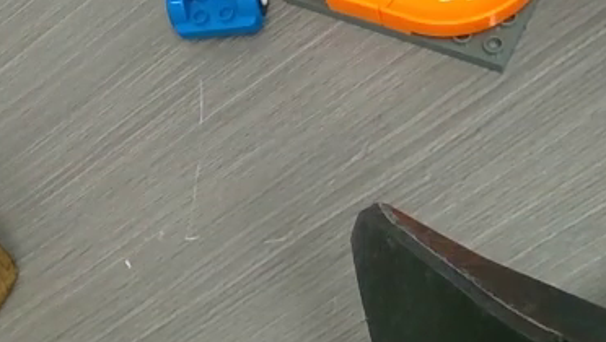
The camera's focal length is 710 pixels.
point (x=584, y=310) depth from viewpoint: 98 mm
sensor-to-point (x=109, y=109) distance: 428 mm
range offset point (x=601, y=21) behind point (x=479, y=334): 280 mm
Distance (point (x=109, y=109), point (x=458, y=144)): 205 mm
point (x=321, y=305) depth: 368 mm
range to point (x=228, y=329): 374 mm
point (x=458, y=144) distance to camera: 376 mm
